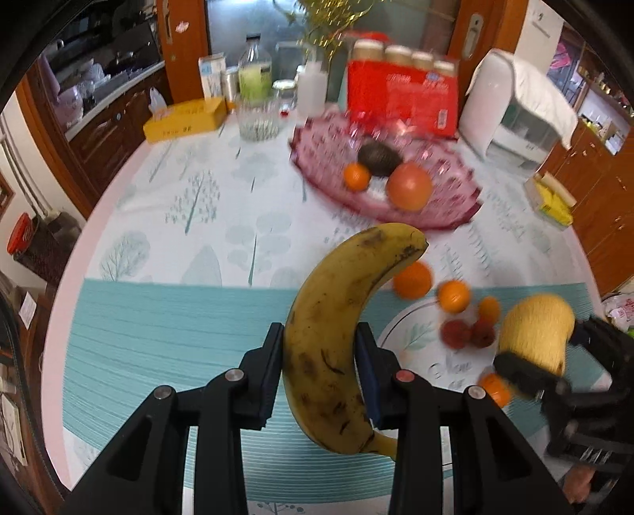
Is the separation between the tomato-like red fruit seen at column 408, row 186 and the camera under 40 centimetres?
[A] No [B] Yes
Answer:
[B]
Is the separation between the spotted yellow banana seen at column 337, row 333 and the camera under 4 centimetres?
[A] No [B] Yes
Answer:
[A]
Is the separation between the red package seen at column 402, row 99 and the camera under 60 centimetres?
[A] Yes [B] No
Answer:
[A]
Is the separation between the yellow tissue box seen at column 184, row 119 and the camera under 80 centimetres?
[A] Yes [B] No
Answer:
[A]
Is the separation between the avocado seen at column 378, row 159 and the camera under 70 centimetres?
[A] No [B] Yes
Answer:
[B]
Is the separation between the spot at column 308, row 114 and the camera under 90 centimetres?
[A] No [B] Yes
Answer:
[B]
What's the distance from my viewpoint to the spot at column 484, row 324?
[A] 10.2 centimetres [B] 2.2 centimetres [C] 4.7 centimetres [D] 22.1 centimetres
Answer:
[D]
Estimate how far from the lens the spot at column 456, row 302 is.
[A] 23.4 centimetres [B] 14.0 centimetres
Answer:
[A]
